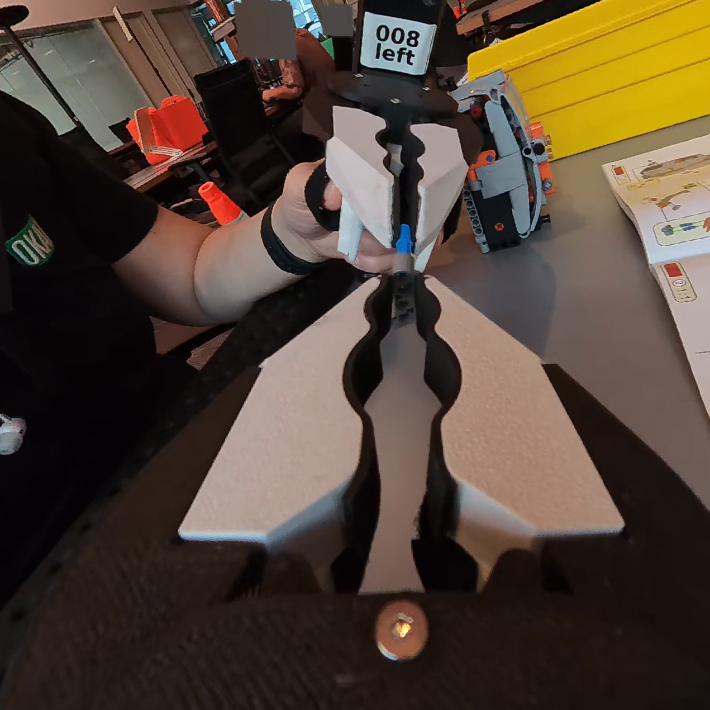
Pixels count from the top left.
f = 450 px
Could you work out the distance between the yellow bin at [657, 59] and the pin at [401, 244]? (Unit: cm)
38cm
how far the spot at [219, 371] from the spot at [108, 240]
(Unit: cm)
19cm
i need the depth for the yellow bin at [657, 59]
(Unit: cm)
34cm
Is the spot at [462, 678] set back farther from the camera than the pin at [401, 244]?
no
